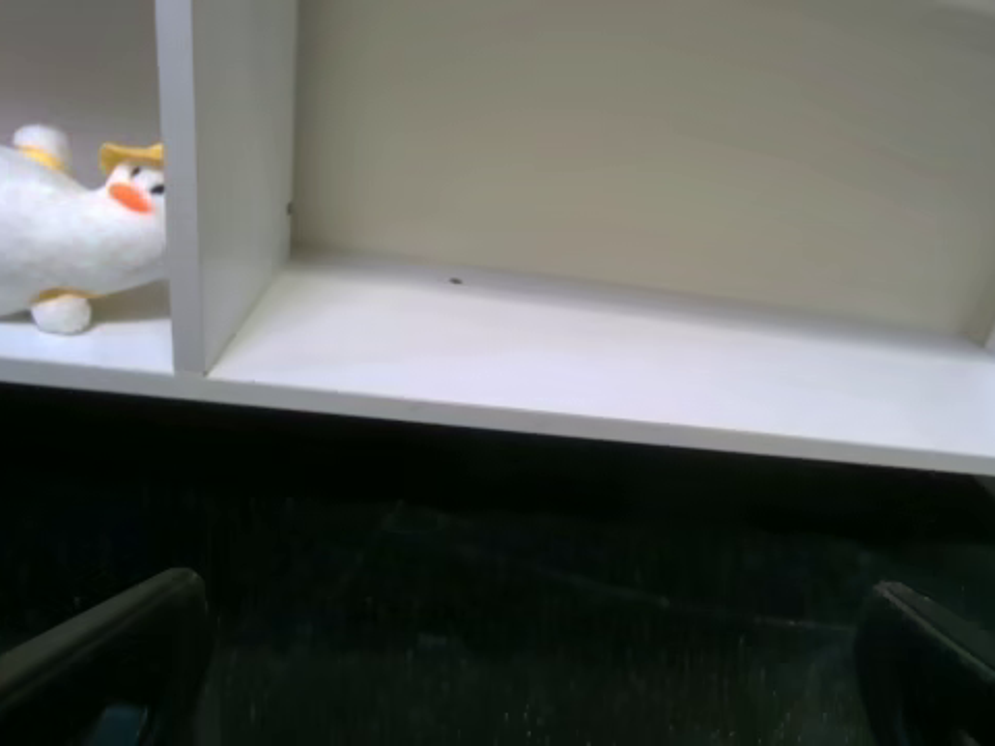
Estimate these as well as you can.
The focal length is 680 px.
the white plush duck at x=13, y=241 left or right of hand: Left.
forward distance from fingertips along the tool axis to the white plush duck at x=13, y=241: 7.6 in.
